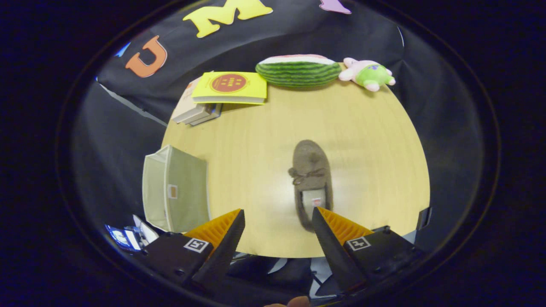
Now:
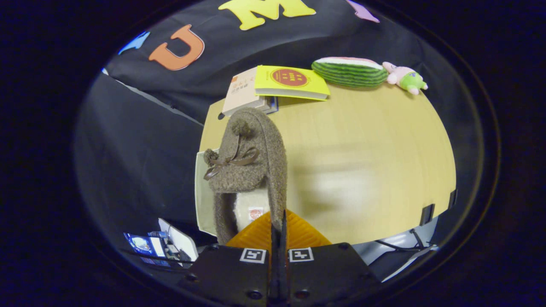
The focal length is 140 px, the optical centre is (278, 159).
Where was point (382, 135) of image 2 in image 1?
[318, 140]
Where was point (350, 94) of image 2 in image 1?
[293, 96]
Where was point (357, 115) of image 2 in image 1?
[293, 118]
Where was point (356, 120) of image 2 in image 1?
[290, 123]
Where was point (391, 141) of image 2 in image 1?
[329, 147]
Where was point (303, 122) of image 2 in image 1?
[237, 127]
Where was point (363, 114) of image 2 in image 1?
[300, 117]
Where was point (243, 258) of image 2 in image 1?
on the gripper
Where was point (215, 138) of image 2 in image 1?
[170, 142]
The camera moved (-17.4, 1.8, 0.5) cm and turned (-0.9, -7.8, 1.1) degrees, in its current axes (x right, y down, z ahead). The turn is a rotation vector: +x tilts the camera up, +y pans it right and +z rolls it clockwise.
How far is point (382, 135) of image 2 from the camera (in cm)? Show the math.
Same point in image 1: (318, 140)
Lens distortion: too large to triangulate
Depth by eye ≈ 35.1 cm
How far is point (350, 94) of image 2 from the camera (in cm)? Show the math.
Same point in image 1: (293, 96)
Lens distortion: too large to triangulate
Depth by eye ≈ 43.9 cm
